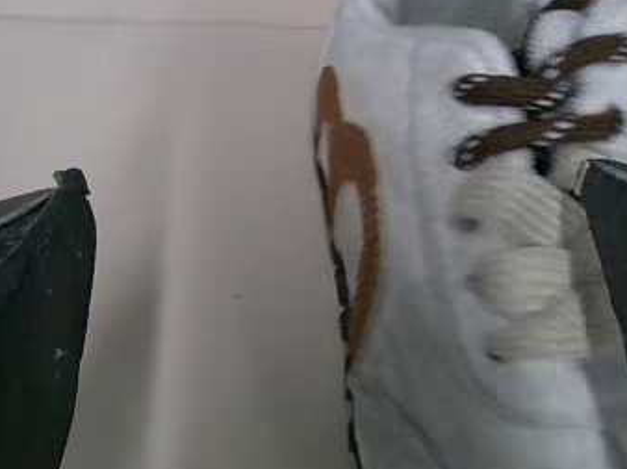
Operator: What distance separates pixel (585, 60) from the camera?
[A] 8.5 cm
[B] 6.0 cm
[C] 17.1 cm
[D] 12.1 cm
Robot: [D] 12.1 cm
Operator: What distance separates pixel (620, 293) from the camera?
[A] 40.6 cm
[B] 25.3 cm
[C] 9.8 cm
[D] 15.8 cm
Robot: [C] 9.8 cm
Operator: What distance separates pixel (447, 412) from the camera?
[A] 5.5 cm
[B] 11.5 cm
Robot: [B] 11.5 cm
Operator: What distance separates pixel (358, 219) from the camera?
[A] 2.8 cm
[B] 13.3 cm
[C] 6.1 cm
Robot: [B] 13.3 cm
